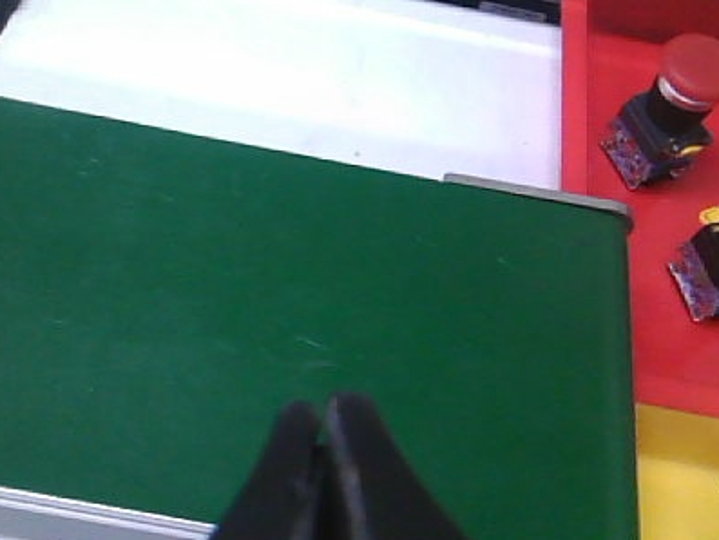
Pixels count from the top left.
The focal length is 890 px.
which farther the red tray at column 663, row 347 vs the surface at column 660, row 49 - The surface at column 660, row 49
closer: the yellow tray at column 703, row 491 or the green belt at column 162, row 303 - The green belt
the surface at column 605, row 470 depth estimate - 31.2 centimeters
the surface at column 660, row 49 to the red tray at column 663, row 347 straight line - 18.6 centimeters
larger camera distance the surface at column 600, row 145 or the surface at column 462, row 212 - The surface at column 600, row 145
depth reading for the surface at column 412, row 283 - 33.5 centimeters
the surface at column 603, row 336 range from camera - 33.7 centimeters
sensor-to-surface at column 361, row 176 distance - 35.3 centimeters
